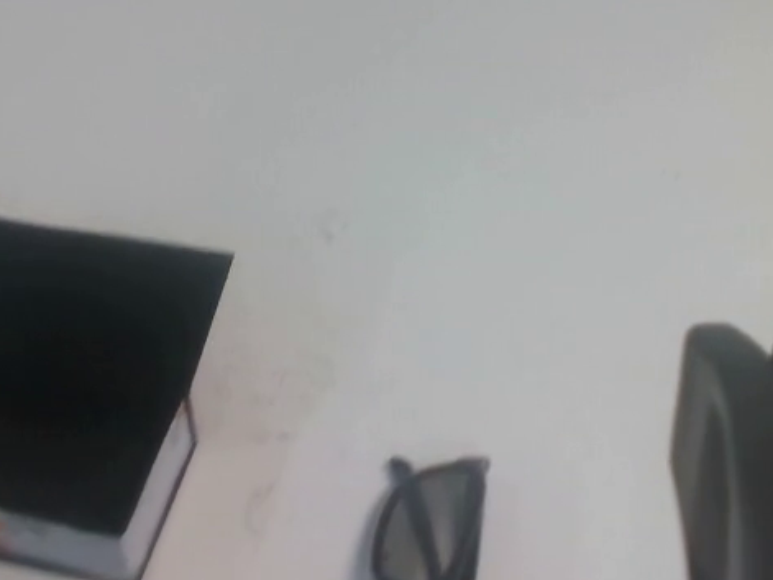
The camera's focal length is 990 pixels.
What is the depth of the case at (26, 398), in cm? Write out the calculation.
Physical size ≈ 14.9 cm
Opposite edges: (3, 557), (53, 227)
Apparent size = sqrt((53 - 3)^2 + (557 - 227)^2) = 334 px
Distance from the camera = focal length * physical size / apparent size = 990 * 14.9 / 334 = 44.2 cm
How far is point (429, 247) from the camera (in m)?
0.543
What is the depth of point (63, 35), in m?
0.688
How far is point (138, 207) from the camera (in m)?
0.565
